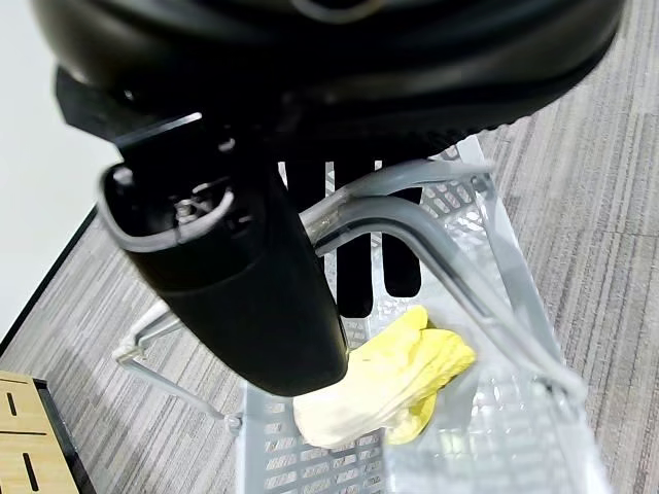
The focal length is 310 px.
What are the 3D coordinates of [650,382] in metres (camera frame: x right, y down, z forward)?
(0.497, 0.197, 0.467)

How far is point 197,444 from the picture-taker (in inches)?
34.36

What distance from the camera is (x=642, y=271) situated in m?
0.536

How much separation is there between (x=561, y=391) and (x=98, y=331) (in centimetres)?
173.5

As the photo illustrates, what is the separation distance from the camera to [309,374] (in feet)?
0.274

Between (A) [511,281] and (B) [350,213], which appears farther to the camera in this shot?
(A) [511,281]

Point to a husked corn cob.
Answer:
(383, 386)

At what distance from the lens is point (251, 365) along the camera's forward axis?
7.6 centimetres

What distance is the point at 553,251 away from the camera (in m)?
0.626

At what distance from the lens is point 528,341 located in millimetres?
138

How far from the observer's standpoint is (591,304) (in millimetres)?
554

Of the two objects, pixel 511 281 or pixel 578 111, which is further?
pixel 578 111

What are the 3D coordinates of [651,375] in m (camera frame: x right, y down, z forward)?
(0.501, 0.187, 0.470)

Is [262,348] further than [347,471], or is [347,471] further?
[347,471]

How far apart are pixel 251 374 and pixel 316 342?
19mm

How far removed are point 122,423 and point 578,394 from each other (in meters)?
1.378

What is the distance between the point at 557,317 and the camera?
0.570 m

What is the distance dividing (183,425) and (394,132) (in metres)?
1.117
